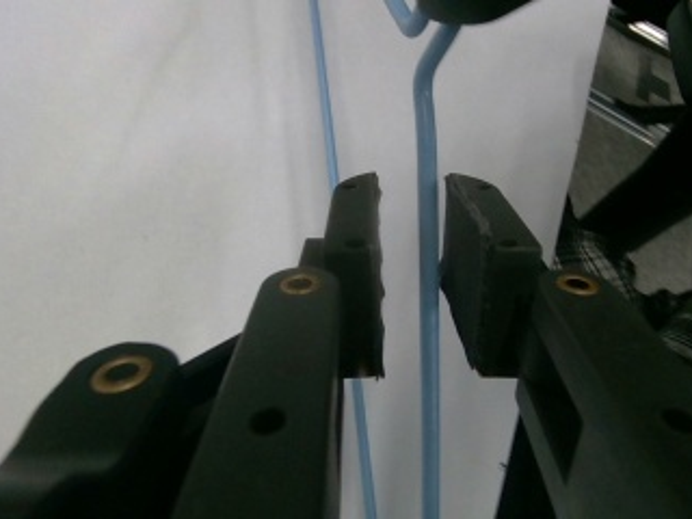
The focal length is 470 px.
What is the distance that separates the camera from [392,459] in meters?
0.198

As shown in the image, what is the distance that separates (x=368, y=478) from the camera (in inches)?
7.52

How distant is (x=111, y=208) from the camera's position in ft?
0.666

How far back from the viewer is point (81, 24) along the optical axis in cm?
22.7

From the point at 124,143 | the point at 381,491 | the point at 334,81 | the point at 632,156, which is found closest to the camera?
the point at 381,491

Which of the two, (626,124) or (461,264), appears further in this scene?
(626,124)

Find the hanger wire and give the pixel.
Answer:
(427,139)

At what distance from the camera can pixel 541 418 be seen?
0.241ft

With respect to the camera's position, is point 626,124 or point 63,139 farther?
point 626,124

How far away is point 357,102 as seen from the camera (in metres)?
0.252

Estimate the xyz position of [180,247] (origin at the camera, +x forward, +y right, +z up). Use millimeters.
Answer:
(205, -69, 5)

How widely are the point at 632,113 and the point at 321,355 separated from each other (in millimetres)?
1855

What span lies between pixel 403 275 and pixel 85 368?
0.173 meters

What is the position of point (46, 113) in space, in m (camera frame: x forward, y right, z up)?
(0.209, -0.127, 0.062)

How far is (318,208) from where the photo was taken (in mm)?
226

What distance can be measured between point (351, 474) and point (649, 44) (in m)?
1.960

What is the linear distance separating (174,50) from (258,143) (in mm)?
62

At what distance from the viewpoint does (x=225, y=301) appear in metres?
0.202
